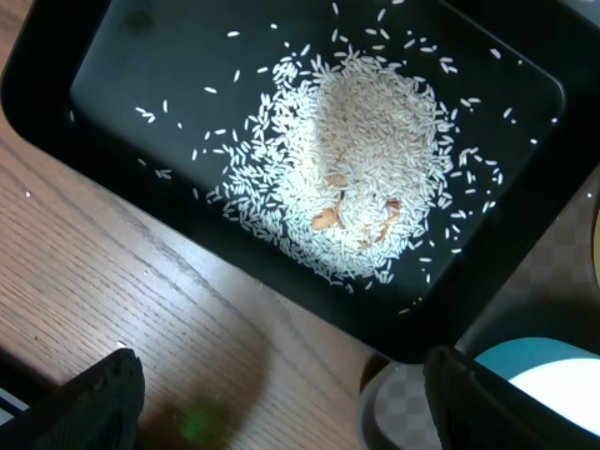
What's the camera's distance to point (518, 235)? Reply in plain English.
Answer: The camera is separated from point (518, 235) by 227 millimetres.
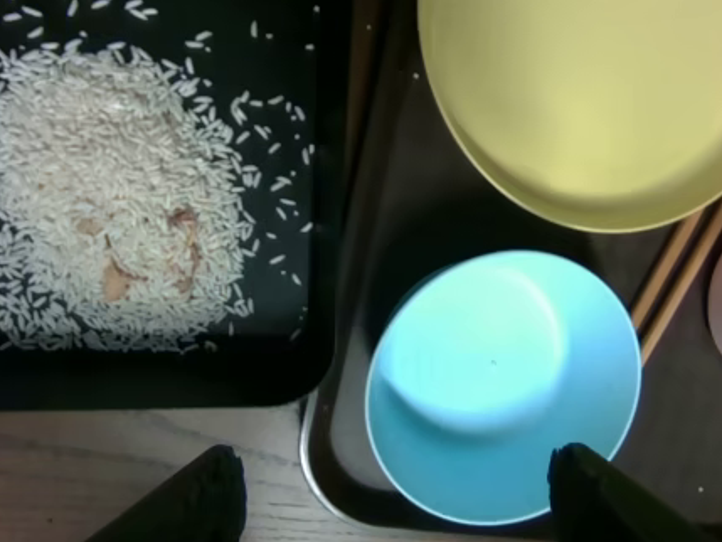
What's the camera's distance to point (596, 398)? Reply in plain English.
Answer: The camera is separated from point (596, 398) by 244 millimetres.
